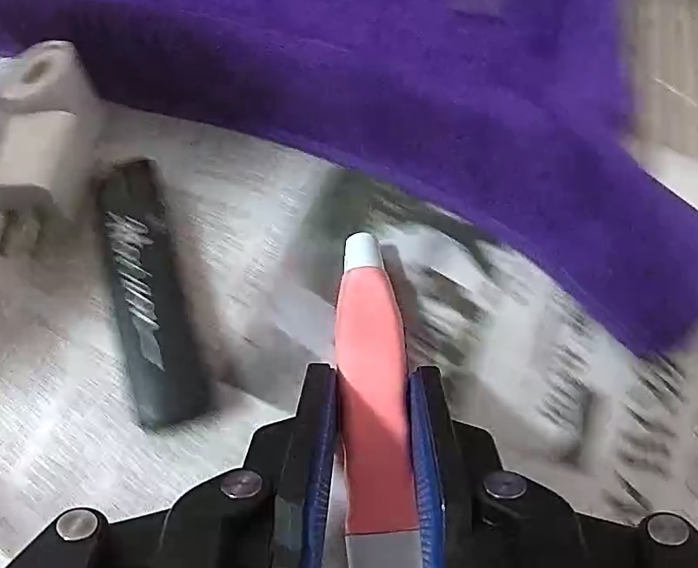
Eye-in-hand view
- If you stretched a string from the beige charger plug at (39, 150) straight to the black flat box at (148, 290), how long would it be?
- Roughly 57 millimeters.
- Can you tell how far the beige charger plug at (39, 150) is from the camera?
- Estimated at 136 millimeters.
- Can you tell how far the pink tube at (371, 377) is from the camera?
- Looks like 119 millimeters.
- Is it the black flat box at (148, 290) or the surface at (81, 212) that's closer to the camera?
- The black flat box at (148, 290) is closest.
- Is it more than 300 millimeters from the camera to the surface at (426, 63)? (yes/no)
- No
